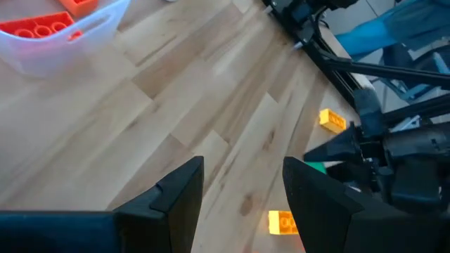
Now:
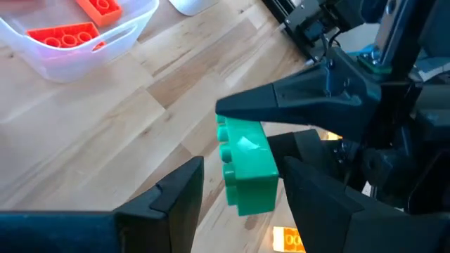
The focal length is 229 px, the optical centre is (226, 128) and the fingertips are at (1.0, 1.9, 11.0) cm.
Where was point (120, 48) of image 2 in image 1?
[99, 38]
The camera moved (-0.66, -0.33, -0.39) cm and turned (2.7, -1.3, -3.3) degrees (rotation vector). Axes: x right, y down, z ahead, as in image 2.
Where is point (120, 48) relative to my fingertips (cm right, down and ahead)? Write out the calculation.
In image 1: (99, 38)
Lens distortion: small
Without the rotation = (99, 38) rotated by (-2.7, 1.3, 3.3) degrees = (113, 44)
Disparity in x = 113 - 120 = -7 px, too small to triangulate
Depth by eye ≈ 27.9 cm
Right of the camera ≈ -13.1 cm
Down from the camera ≈ -9.9 cm
From the fingertips = (right, down, depth) - fingertips = (-13.1, -9.9, 27.9) - (1.0, 1.9, 11.0) = (-14.1, -11.8, 16.9) cm
If I closed now, would that point be between the fingertips? no
